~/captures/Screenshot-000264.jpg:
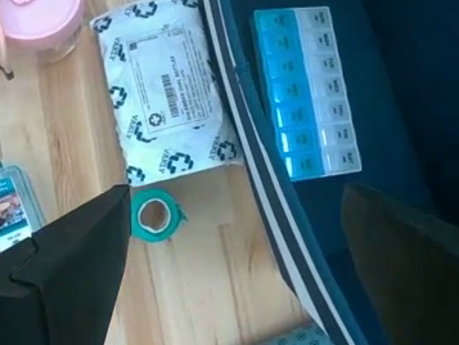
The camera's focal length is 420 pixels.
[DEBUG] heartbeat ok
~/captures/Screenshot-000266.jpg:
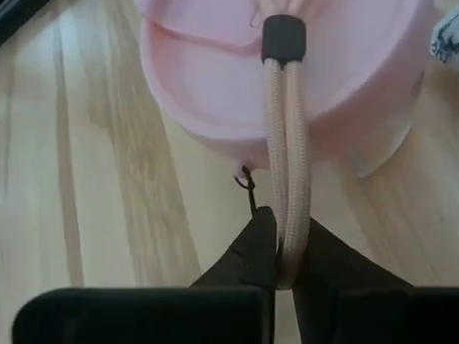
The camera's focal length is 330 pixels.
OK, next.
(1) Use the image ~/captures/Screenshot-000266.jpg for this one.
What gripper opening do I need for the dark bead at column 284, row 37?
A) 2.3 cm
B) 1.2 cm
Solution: B) 1.2 cm
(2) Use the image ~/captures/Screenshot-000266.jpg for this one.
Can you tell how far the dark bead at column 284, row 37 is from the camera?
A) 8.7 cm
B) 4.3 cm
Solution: A) 8.7 cm
